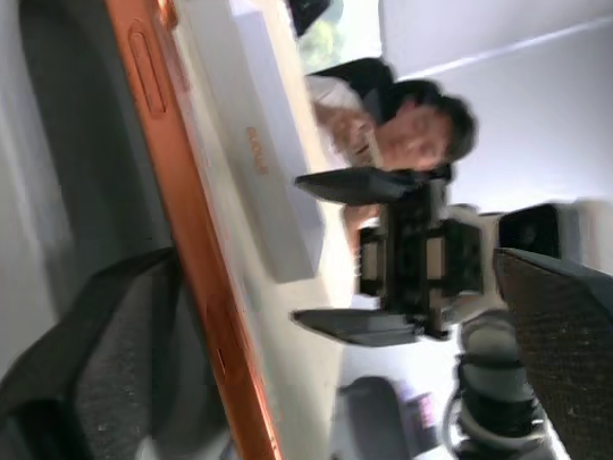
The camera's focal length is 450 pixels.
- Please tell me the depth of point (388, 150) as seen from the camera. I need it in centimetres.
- ~105.9 centimetres
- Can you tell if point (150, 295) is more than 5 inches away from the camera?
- no
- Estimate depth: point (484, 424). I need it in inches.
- ~14.3 inches
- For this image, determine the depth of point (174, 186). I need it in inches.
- ~3.5 inches
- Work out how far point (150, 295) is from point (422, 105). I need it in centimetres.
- ~109.4 centimetres
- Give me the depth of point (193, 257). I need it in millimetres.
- ~91 millimetres
